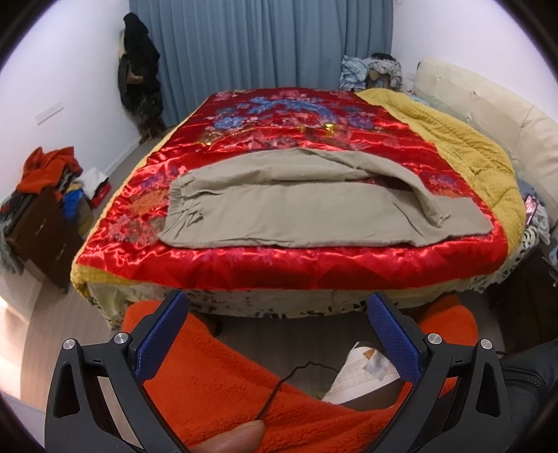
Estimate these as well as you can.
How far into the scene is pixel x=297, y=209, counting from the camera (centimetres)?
49.2
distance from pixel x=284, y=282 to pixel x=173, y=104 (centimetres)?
293.3
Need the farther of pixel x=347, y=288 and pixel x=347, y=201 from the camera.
pixel x=347, y=201
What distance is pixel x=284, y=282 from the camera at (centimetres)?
39.1
